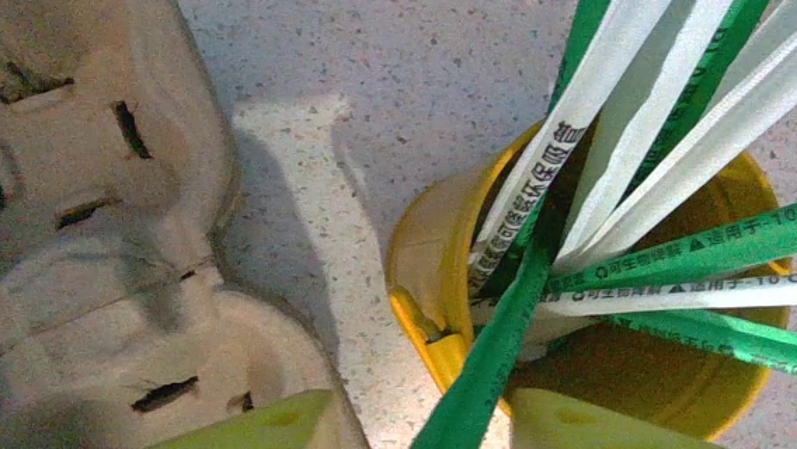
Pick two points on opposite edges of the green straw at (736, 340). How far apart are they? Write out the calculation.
Physical size ≈ 1.0 cm
Edge pixels: (733, 357), (742, 319)
Size in the image = √((742 - 733)² + (357 - 319)²) = 39 px
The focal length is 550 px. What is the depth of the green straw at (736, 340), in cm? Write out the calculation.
Depth = focal length · physical size / size in the image = 550 · 1.0 / 39 = 14.1 cm
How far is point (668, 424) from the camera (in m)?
0.146
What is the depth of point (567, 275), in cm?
17.4
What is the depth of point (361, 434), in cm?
15.5
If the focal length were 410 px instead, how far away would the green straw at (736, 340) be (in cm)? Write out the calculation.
Depth = focal length · physical size / size in the image = 410 · 1.0 / 39 = 10.5 cm
